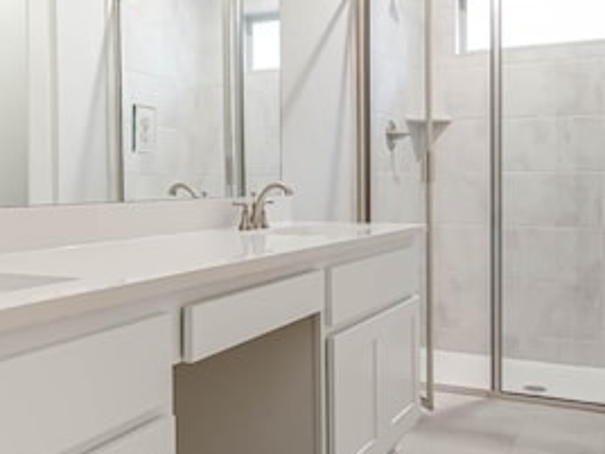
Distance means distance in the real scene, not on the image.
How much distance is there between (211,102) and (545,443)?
1.63 metres

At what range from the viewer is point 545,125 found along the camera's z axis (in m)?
3.07

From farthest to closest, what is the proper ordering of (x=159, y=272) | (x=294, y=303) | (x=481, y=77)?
(x=481, y=77) > (x=294, y=303) > (x=159, y=272)

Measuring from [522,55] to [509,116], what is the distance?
0.28m

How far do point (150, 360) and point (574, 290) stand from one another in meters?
2.50

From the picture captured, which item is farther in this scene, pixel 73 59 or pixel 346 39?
pixel 346 39

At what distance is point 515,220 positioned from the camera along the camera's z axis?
3147mm

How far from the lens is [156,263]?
1300 mm

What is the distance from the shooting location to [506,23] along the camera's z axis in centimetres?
307

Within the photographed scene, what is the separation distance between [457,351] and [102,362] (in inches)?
101

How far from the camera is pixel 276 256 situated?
1.40m

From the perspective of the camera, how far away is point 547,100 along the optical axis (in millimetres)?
3049

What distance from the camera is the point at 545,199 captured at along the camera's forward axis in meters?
3.10

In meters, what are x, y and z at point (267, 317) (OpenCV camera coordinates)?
(-0.07, 0.18, 1.41)

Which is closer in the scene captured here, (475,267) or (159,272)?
(159,272)

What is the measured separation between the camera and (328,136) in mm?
2682

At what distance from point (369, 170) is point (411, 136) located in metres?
0.27

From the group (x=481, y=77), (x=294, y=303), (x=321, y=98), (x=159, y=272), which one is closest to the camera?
(x=159, y=272)

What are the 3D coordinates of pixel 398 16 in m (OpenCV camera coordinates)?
(0.41, -0.91, 2.90)

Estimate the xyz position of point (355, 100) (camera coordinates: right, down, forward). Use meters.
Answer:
(0.23, -0.55, 2.91)

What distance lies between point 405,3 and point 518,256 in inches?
49.3

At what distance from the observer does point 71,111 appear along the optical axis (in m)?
1.58

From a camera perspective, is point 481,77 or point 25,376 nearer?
point 25,376
